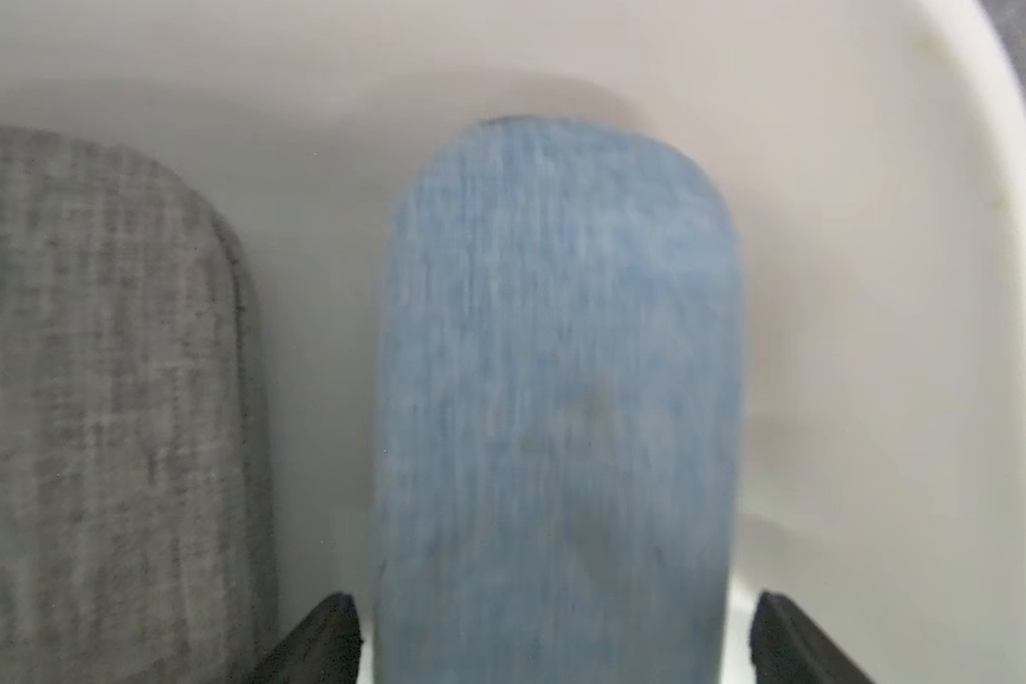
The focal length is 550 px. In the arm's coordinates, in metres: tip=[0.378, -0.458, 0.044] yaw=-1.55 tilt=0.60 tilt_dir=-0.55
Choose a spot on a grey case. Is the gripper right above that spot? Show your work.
Grey case: at (11, 404)
Spot straight below the gripper: (558, 613)
Error right in the picture ≈ -0.072 m
Error up in the picture ≈ 0.039 m
Picture right, in the arm's axes = (cos(yaw), sin(yaw)) = (cos(-1.55), sin(-1.55)) = (0.021, -1.000)
Picture up, in the arm's axes = (-sin(yaw), cos(yaw)) = (1.000, 0.021)
Move = error right × picture right + error up × picture up = -0.072 × (0.021, -1.000) + 0.039 × (1.000, 0.021) = (0.037, 0.073) m
Goal = tip + move = (0.378, -0.458) + (0.037, 0.073) = (0.415, -0.385) m
Length of the move = √(0.037² + 0.073²) = 0.082 m
Lined up (within 0.02 m)? 0.082 ≥ 0.02, so no
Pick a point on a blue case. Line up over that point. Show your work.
Blue case: at (557, 404)
Spot straight below the gripper: (558, 613)
Error right in the picture ≈ -0.007 m
Error up in the picture ≈ 0.037 m
Picture right, in the arm's axes = (cos(yaw), sin(yaw)) = (cos(-1.55), sin(-1.55)) = (0.021, -1.000)
Picture up, in the arm's axes = (-sin(yaw), cos(yaw)) = (1.000, 0.021)
Move = error right × picture right + error up × picture up = -0.007 × (0.021, -1.000) + 0.037 × (1.000, 0.021) = (0.037, 0.008) m
Goal = tip + move = (0.378, -0.458) + (0.037, 0.008) = (0.415, -0.450) m
Length of the move = √(0.037² + 0.008²) = 0.038 m
Lined up before the move (within 0.02 m)? 0.038 ≥ 0.02, so no
